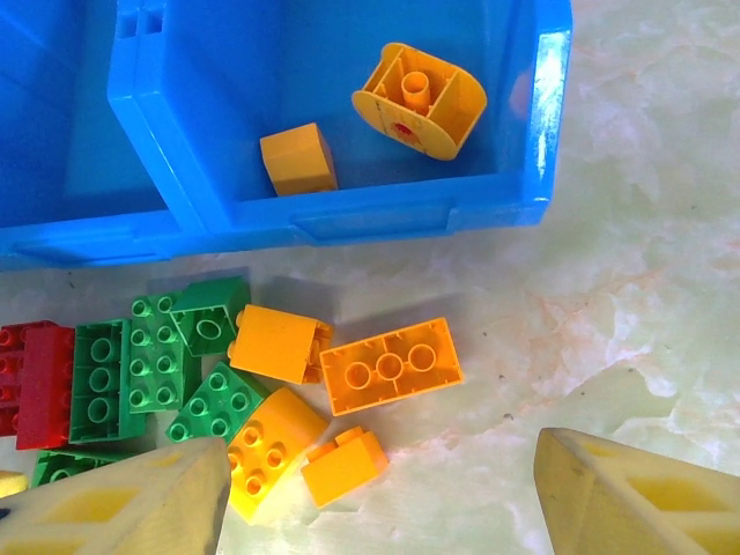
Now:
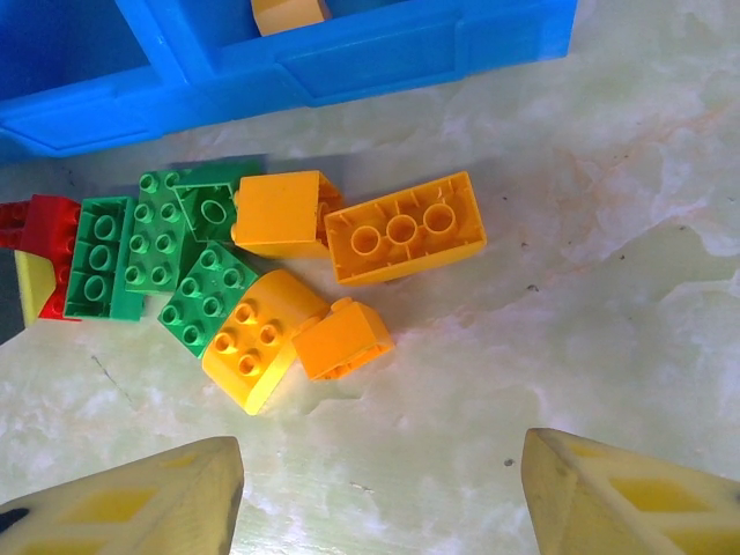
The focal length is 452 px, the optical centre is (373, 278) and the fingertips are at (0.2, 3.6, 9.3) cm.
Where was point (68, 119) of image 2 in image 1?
[81, 248]
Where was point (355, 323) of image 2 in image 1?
[358, 458]
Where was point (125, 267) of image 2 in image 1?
[129, 390]
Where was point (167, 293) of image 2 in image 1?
[173, 410]
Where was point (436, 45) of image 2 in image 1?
[433, 214]
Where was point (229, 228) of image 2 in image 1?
[226, 346]
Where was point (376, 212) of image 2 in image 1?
[366, 349]
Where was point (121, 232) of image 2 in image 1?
[120, 356]
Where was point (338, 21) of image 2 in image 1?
[347, 192]
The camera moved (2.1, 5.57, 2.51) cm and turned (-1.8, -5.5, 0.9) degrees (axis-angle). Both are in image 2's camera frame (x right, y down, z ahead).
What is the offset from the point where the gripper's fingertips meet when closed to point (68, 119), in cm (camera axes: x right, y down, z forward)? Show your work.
Match in image 1: (81, 248)
Lens distortion: small
With the camera's turn undone = (81, 248) rotated by (1.8, 5.5, -0.9) degrees = (138, 240)
Parallax in y = 240 - 119 = 121 px
Pixels from centre = 240 - 278 = -38 px
Depth = (focal length * move down - pixels from centre * move ahead) / parallax = (452 * 5.57 - (-38) * 2.51) / 121 = (2517.64 - (-95.38)) / 121 = 2613.02 / 121 = 21.6 cm
Right of the camera: about -14.7 cm
Down from the camera: about -7.7 cm
From the fingertips = (right, down, depth) - fingertips = (-14.7, -7.7, 21.6) - (0.2, 3.6, 9.3) = (-14.9, -11.3, 12.3) cm
Would the fingertips close on that exact spot? no
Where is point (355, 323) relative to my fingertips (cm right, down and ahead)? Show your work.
Match in image 1: (358, 458)
Lens distortion: small
With the camera's turn undone = (358, 458) rotated by (1.8, 5.5, -0.9) degrees = (404, 442)
Parallax in y = 442 - 323 = 119 px
Pixels from centre = 442 - 278 = 164 px
Depth = (focal length * move down - pixels from centre * move ahead) / parallax = (452 * 5.57 - 164 * 2.51) / 119 = (2517.64 - 411.64) / 119 = 2106 / 119 = 17.7 cm
Right of the camera = (x - centre x) * depth / focal length = (355 - 373) * 17.7 / 452 = -0.7 cm
Down from the camera = (y - centre y) * depth / focal length = (323 - 278) * 17.7 / 452 = 1.8 cm
From the fingertips = (right, down, depth) - fingertips = (-0.7, 1.8, 17.7) - (0.2, 3.6, 9.3) = (-0.9, -1.8, 8.4) cm
Would the fingertips close on that exact spot? no
